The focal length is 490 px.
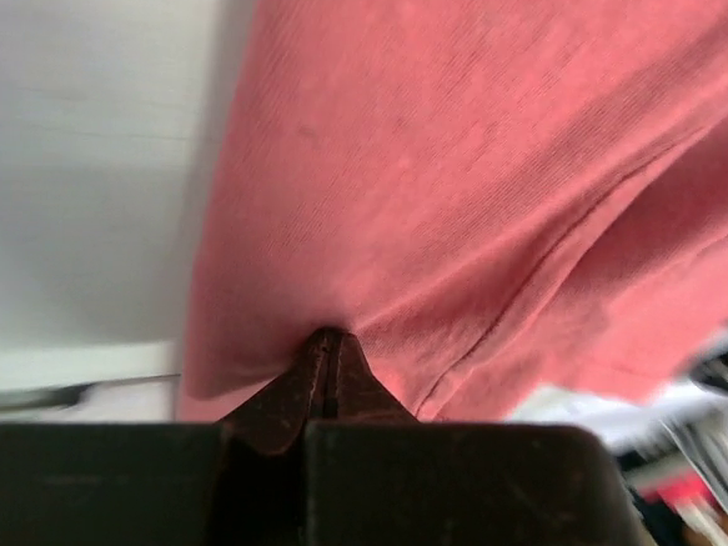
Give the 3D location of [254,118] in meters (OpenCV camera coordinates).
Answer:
(-0.018, -0.026, 0.081)

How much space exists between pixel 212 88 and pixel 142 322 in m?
0.070

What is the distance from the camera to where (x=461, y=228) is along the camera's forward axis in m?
0.122

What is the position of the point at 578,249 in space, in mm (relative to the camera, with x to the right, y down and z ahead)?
(62, -7, 142)

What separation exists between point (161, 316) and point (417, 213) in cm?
6.8

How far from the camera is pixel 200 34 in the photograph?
0.067 m

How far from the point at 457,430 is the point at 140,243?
83mm

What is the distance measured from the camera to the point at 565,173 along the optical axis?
0.392ft

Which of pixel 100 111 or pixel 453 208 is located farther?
pixel 453 208

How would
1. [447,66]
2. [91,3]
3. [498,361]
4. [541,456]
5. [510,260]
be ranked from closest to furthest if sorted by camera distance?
[541,456]
[91,3]
[447,66]
[510,260]
[498,361]

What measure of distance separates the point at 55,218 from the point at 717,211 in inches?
6.84

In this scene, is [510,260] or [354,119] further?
[510,260]

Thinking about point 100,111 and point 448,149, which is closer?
point 100,111

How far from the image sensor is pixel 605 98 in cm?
10.9

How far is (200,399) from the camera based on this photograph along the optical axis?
0.141 meters

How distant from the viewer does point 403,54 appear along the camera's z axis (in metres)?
0.082

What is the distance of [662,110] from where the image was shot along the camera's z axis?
11.5cm

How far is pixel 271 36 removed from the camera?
71 millimetres

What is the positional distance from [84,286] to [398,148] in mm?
73

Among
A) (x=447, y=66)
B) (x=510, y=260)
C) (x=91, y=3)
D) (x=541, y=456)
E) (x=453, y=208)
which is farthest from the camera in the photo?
(x=510, y=260)

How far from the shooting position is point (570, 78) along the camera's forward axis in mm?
101

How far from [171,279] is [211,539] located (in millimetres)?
81

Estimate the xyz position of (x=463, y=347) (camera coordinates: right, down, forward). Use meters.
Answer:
(0.032, 0.024, 0.155)
